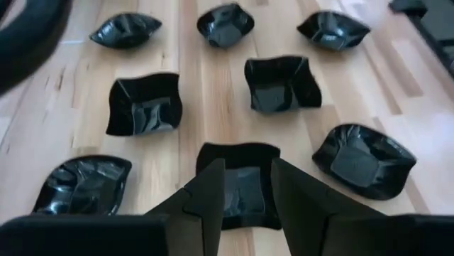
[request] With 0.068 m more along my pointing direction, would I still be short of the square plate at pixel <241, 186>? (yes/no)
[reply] Yes
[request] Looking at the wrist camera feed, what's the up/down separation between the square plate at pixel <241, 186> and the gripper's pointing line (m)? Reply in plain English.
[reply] Moving 0.093 m down aligns it.
